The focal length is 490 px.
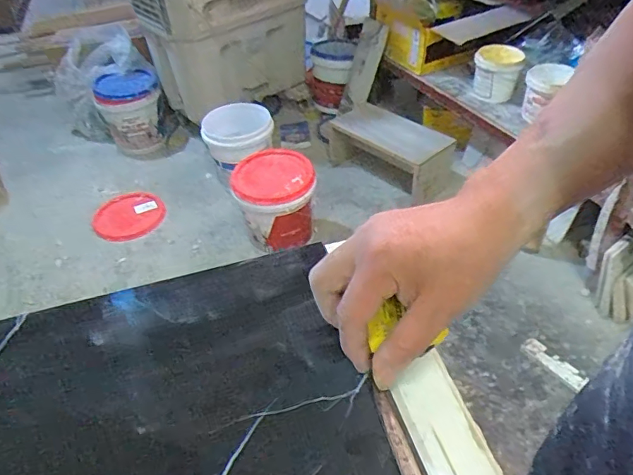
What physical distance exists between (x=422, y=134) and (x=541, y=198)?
1757 mm

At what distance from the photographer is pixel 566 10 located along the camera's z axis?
1.723 m

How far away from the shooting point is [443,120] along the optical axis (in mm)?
2005

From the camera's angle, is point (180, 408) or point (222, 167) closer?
point (180, 408)

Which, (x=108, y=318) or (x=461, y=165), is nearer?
(x=108, y=318)

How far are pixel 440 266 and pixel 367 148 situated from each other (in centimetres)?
167.8

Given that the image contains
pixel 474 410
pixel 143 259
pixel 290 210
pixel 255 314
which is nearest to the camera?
pixel 255 314

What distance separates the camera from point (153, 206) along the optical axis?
1918 millimetres

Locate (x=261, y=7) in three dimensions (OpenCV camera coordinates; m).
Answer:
(-0.225, -0.936, 1.984)

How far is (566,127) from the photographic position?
0.317 m

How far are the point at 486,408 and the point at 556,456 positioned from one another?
1.701 feet

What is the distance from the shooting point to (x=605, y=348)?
134.6cm

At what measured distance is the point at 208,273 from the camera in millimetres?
404

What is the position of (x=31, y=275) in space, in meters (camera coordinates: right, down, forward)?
(-0.992, 0.131, 1.702)

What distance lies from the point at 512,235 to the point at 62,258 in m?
1.761

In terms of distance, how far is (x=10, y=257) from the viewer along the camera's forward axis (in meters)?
1.670

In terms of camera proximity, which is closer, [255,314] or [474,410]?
[255,314]

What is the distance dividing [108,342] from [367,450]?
20.4cm

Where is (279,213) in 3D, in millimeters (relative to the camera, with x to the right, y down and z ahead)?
(-115, -74, 1525)

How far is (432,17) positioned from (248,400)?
6.497ft

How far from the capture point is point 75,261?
174.8cm

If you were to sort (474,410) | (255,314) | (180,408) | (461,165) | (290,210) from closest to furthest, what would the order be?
(180,408) → (255,314) → (474,410) → (290,210) → (461,165)

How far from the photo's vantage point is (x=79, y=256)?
1748mm
